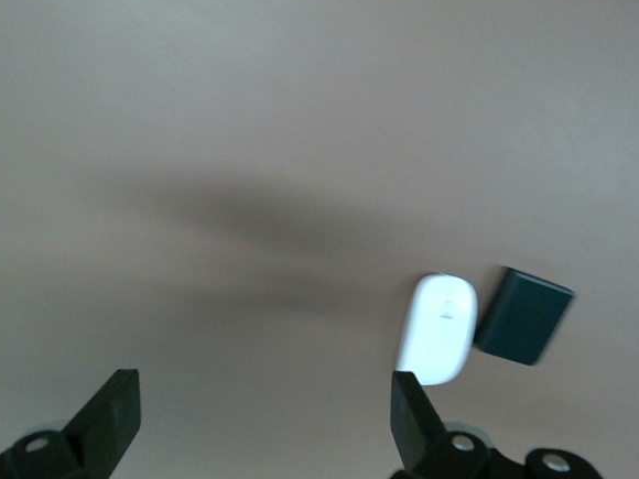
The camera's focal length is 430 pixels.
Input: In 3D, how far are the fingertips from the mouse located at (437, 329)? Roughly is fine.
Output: I estimate 26 centimeters.
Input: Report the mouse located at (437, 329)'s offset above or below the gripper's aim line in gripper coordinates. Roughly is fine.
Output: It's 5 centimeters down.
